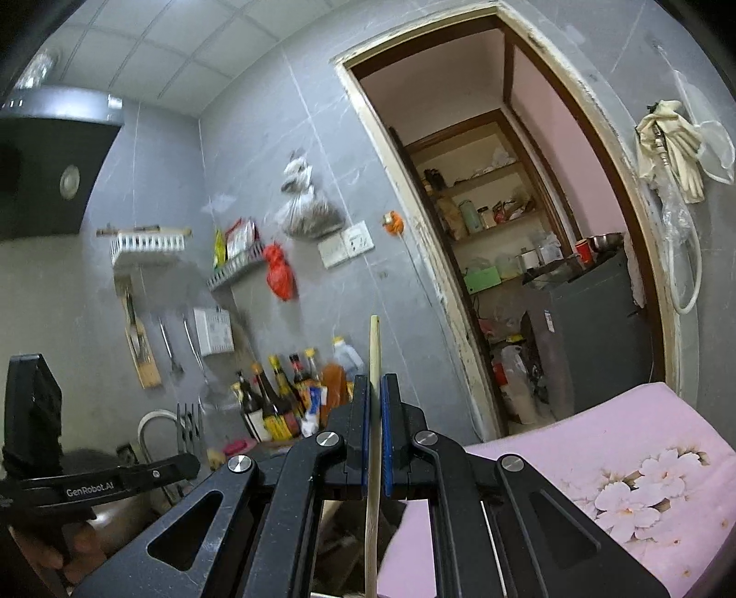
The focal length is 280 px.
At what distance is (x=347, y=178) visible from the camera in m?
0.810

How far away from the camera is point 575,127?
0.839 metres

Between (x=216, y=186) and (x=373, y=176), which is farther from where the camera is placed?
(x=216, y=186)

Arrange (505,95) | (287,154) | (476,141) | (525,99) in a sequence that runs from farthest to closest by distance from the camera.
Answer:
(476,141) > (505,95) > (525,99) > (287,154)

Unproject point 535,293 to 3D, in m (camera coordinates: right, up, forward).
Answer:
(0.762, 0.080, 1.141)

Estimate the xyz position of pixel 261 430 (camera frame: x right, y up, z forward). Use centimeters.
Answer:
(-34.2, -37.9, 79.3)

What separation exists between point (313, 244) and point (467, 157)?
167.3 centimetres

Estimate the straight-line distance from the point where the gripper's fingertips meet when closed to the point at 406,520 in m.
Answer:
0.336

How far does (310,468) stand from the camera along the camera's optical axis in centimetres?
6.7

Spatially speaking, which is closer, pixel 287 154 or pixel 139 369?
pixel 139 369

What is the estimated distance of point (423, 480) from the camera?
2.64 inches

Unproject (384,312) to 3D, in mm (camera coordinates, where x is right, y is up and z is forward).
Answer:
(43, -6, 828)

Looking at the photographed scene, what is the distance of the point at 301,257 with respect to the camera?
903 mm

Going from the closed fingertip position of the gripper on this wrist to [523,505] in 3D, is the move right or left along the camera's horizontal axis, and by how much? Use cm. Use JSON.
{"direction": "right", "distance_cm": 3.6}

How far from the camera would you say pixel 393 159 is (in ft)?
2.501

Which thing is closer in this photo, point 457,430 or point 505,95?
point 457,430

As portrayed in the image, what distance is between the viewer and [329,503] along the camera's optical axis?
1.399 feet

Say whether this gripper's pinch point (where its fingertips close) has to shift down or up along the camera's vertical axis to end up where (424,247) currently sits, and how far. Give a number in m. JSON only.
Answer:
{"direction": "up", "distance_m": 0.212}

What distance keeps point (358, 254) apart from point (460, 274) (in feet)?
3.275

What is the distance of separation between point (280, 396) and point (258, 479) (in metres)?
0.862

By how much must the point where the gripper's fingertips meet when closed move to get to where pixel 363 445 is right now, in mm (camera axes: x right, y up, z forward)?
(-3, -6, -47)

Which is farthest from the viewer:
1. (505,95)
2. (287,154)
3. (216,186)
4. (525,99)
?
(505,95)

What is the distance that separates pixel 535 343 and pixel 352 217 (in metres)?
1.317

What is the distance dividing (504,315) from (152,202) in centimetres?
208.9

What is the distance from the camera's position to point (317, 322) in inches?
35.90

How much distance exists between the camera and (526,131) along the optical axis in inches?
55.84

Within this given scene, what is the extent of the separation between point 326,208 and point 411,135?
1.571 metres
